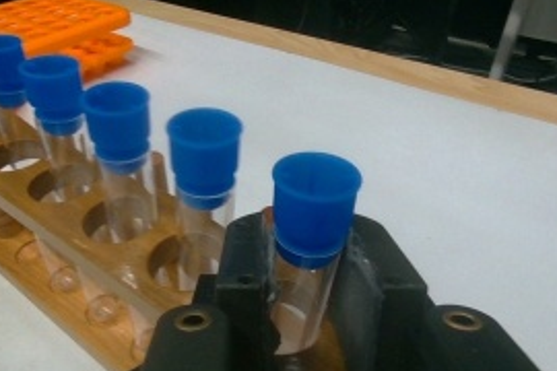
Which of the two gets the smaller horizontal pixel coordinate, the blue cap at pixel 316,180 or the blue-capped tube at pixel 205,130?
the blue-capped tube
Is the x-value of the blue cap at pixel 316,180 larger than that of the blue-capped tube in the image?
yes
